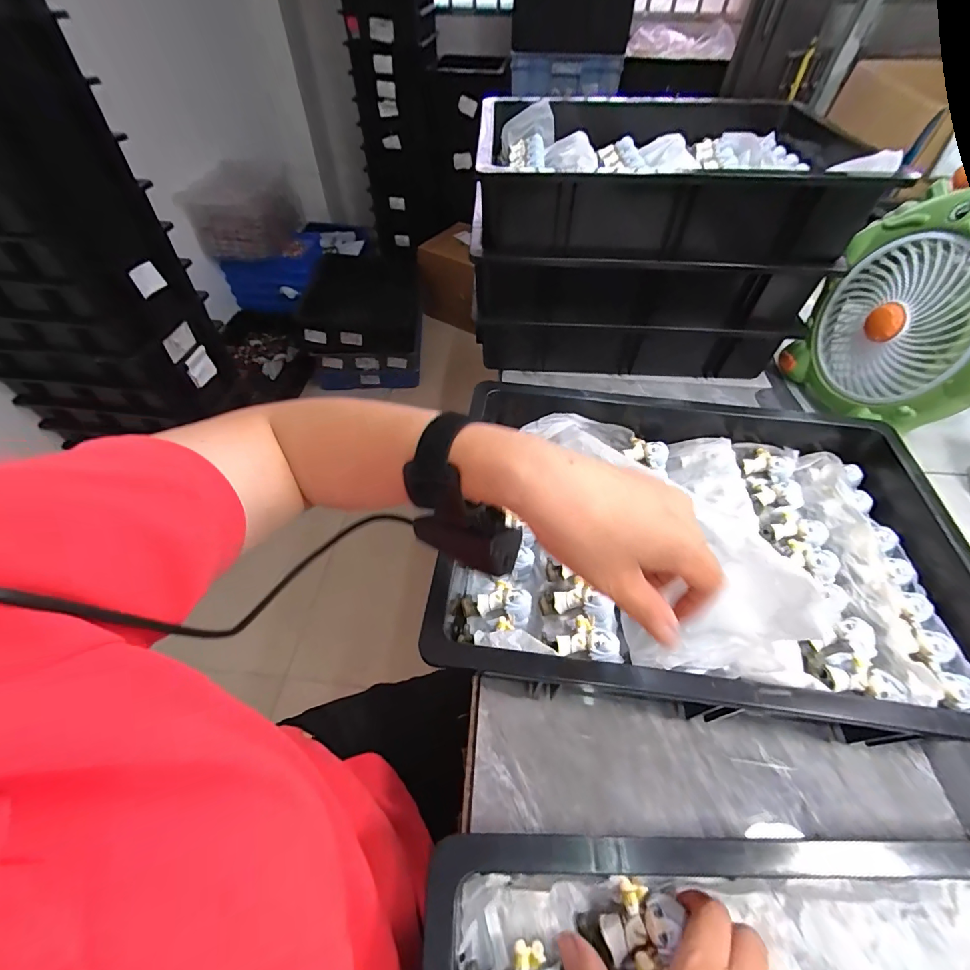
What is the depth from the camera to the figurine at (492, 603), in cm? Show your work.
Opposite edges: (462, 601), (531, 607)
True span across the view ≈ 6.5 cm
Span in pixels = √((531 - 462)² + (607 - 601)²) = 69 px
Focal length ≈ 430 px
Depth = focal length × true span / span in pixels = 430 × 6.5 / 69 = 40.5 cm
